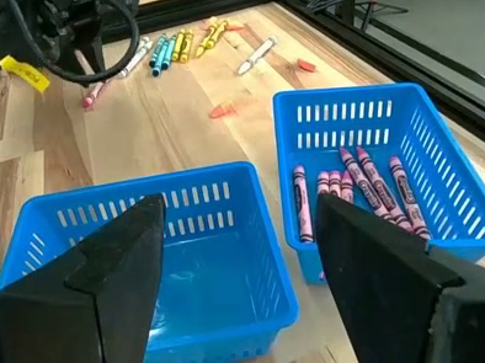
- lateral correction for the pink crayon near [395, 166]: right
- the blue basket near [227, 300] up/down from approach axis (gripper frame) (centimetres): down 13
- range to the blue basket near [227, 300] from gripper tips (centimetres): 16
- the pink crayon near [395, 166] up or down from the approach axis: down
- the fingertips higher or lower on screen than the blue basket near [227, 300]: higher
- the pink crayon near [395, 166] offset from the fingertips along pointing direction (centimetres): 19
